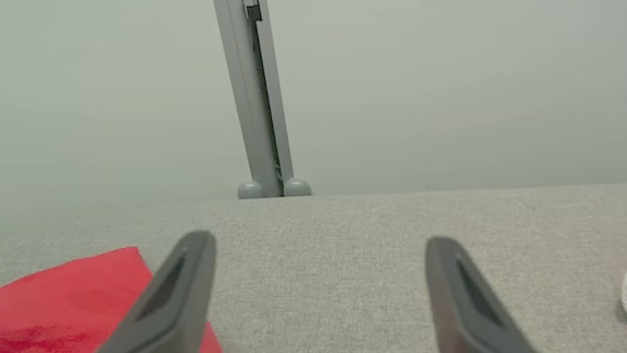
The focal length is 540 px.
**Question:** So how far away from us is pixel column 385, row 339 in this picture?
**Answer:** I'd estimate 292 mm.

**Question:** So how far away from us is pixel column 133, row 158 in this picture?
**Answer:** I'd estimate 799 mm.

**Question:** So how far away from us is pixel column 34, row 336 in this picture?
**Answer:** I'd estimate 192 mm.

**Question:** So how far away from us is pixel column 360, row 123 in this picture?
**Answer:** I'd estimate 723 mm.

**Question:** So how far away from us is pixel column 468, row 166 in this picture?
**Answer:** I'd estimate 728 mm.

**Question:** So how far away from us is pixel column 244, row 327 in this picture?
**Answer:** I'd estimate 316 mm.

